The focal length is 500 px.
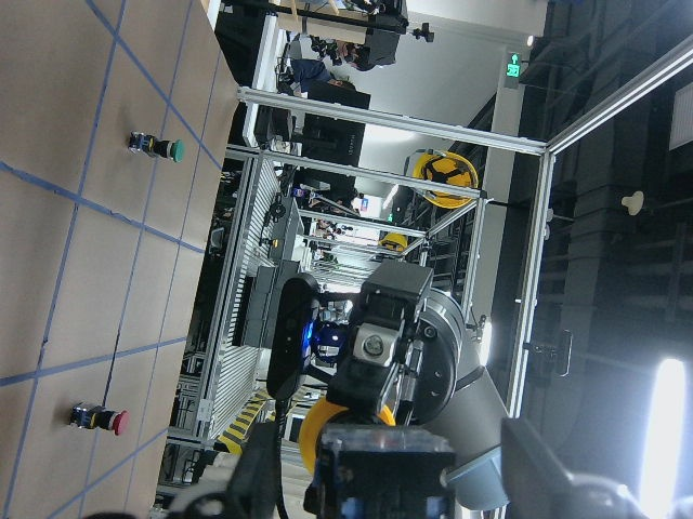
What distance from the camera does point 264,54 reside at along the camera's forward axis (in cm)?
183.8

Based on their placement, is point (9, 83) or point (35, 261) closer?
point (9, 83)

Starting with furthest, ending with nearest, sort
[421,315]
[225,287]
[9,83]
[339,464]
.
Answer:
[225,287] → [9,83] → [421,315] → [339,464]

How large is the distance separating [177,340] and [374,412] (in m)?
1.134

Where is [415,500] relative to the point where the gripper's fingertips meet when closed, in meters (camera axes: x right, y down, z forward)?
(0.015, 0.044, 0.051)

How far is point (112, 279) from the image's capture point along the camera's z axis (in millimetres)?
838

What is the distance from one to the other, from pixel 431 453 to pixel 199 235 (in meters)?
1.179

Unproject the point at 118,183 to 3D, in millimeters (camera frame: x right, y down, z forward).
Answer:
(-369, -120, 794)

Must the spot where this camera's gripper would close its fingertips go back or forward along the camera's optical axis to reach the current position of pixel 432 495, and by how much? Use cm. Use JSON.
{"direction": "forward", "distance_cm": 5.2}

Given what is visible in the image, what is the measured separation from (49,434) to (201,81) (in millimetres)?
752

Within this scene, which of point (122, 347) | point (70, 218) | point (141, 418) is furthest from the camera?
point (141, 418)

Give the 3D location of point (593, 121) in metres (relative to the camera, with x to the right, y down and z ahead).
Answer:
(0.537, -0.304, 1.108)

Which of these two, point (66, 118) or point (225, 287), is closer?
point (66, 118)

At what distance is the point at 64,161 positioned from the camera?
2.088ft

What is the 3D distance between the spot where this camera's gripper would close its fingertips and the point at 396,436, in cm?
7.2

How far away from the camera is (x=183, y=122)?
40.57 inches

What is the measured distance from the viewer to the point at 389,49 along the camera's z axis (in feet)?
6.293

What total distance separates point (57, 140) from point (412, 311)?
1.861ft

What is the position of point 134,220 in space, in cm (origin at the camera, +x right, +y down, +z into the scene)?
(-38.1, -6.8, 88.1)

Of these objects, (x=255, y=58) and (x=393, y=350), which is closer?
(x=393, y=350)

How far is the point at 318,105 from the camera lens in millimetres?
1324

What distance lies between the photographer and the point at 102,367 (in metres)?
0.864

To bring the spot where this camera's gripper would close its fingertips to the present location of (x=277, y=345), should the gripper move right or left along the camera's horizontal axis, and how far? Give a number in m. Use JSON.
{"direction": "left", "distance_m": 0.062}

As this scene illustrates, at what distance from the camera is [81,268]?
73.2 cm

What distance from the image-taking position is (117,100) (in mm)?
740

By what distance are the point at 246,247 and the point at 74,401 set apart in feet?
3.718
